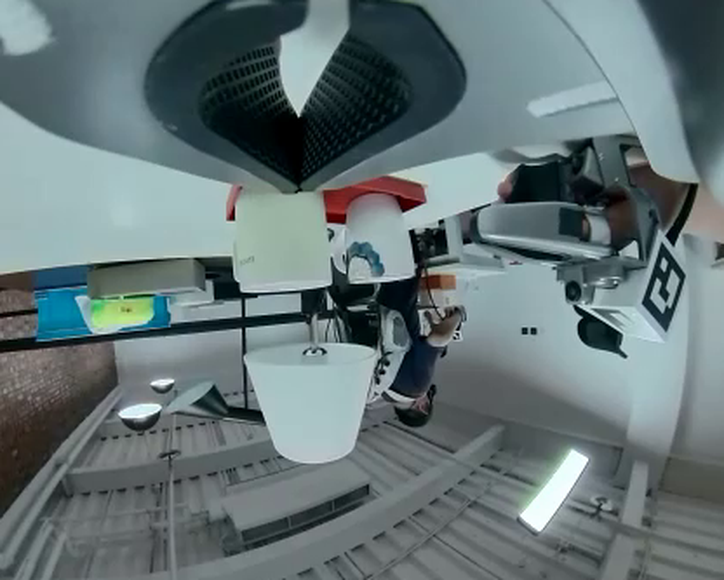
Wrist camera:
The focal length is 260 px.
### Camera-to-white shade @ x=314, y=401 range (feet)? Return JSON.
{"answer_ft": 1.1}

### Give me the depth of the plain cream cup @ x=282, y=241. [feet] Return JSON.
{"answer_ft": 0.7}

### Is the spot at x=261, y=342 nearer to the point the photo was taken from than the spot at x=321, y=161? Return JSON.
{"answer": false}

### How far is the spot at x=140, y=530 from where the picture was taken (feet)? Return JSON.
{"answer_ft": 4.2}

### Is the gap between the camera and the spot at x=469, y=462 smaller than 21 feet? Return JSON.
{"answer": true}

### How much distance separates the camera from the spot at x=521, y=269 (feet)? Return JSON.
{"answer_ft": 11.8}

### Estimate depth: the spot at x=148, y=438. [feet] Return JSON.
{"answer_ft": 10.1}

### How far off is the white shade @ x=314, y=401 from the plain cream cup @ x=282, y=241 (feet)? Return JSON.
{"answer_ft": 0.7}

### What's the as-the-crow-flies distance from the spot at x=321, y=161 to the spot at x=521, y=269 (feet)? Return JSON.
{"answer_ft": 13.7}

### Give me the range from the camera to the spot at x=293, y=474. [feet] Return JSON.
{"answer_ft": 8.6}

